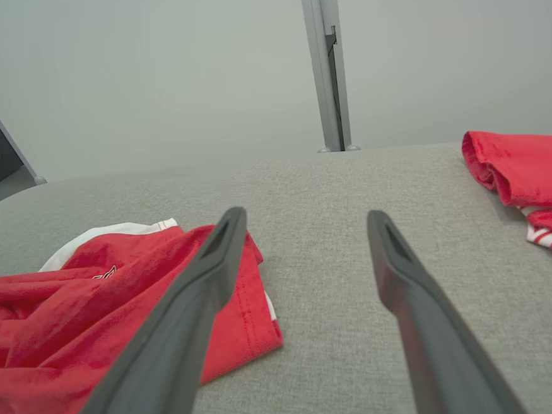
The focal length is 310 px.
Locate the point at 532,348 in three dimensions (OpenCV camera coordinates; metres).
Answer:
(0.144, 0.081, 0.157)

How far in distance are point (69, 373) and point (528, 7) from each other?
0.778m

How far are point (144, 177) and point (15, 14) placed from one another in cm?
65.5

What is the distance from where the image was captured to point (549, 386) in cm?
14.1

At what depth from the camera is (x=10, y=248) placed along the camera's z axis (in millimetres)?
399

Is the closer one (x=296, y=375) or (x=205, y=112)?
(x=296, y=375)

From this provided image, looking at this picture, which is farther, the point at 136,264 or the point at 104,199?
the point at 104,199

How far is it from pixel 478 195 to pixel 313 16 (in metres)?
0.504

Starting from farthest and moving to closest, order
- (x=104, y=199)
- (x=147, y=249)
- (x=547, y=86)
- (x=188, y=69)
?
1. (x=188, y=69)
2. (x=547, y=86)
3. (x=104, y=199)
4. (x=147, y=249)

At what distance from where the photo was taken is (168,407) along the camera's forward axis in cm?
5.6

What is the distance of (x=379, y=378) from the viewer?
0.552 ft

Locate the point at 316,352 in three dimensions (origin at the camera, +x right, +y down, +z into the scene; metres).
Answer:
(0.025, 0.089, 0.190)

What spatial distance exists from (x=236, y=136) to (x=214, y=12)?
0.274 m

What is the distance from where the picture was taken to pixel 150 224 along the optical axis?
361mm

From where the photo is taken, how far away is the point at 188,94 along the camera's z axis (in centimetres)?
77.0

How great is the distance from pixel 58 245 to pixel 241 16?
0.537 metres

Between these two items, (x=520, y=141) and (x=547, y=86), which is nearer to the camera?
(x=520, y=141)

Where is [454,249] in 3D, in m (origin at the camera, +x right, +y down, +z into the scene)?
(0.138, 0.033, 0.225)

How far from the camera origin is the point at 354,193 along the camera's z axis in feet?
1.051

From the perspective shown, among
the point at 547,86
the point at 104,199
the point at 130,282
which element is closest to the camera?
the point at 130,282

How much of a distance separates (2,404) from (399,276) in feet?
0.739

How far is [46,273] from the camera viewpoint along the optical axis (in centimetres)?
27.0

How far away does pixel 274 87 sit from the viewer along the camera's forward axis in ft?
2.284
